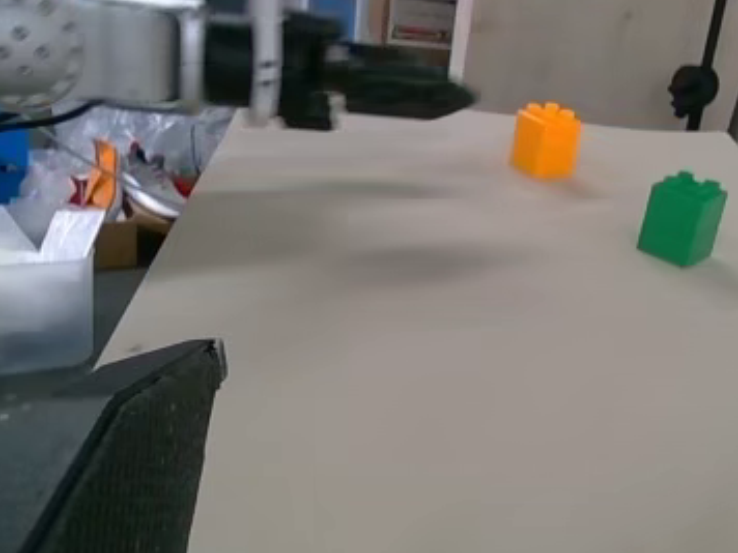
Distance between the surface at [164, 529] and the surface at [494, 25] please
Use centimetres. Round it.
~114cm
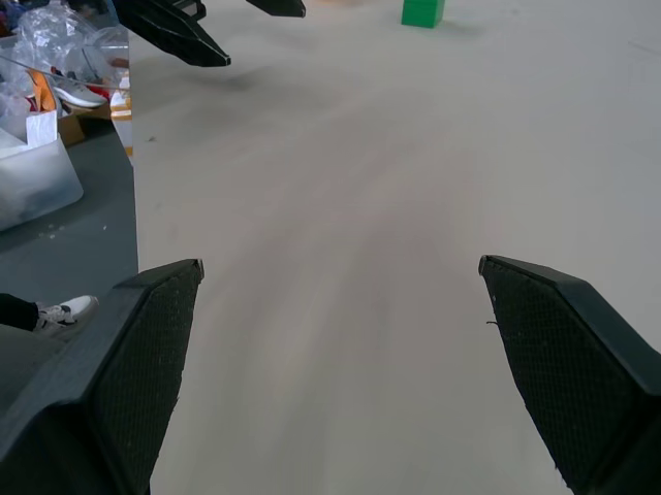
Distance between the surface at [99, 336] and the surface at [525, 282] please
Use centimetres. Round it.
~8cm
